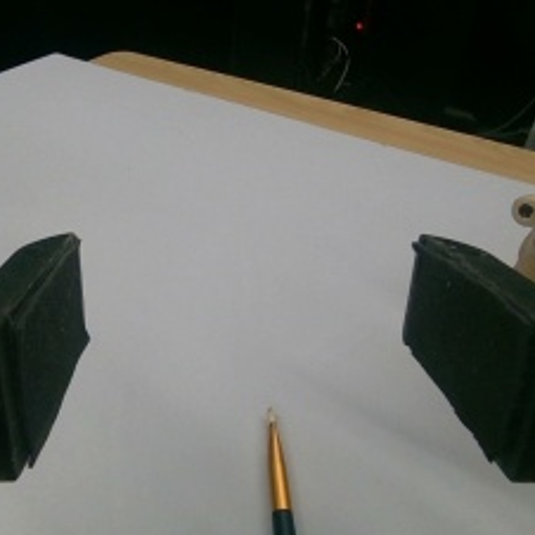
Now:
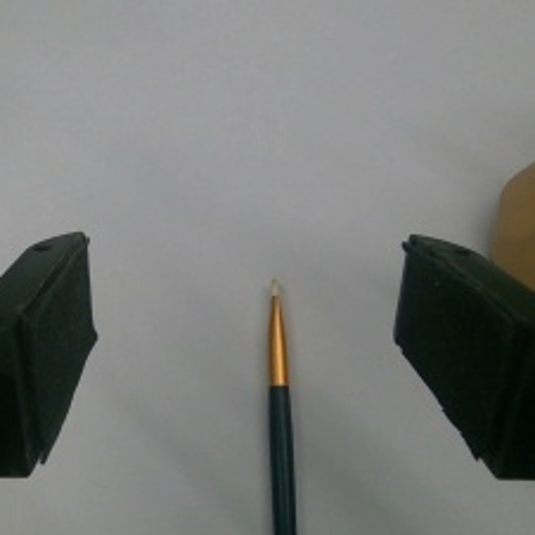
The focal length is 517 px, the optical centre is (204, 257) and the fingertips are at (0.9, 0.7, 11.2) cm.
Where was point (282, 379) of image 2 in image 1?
[285, 504]
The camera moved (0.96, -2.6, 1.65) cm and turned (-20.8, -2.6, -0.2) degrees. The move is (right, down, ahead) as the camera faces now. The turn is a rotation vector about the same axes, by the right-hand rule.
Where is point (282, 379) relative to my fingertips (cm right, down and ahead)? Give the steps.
Same point in image 1: (285, 504)
Lens distortion: small
With the camera's turn undone = (285, 504) rotated by (20.8, 2.6, 0.2) degrees = (300, 301)
Shift in y = 301 - 379 = -78 px
Pixels from centre = 301 - 257 = 44 px
Depth = (focal length × move down - pixels from centre × move ahead) / shift = (517 × (-2.6) - 44 × 1.65) / (-78) = (-1344.2 - 72.6) / (-78) = -1416.8 / (-78) = 18.2 cm
Right of the camera = (x - centre x) × depth / focal length = (282 - 204) × 18.2 / 517 = 2.7 cm
Down from the camera = (y - centre y) × depth / focal length = (379 - 257) × 18.2 / 517 = 4.3 cm
From the fingertips = (right, down, depth) - fingertips = (2.7, 4.3, 18.2) - (0.9, 0.7, 11.2) = (1.8, 3.6, 7.0) cm
Between the fingers? no
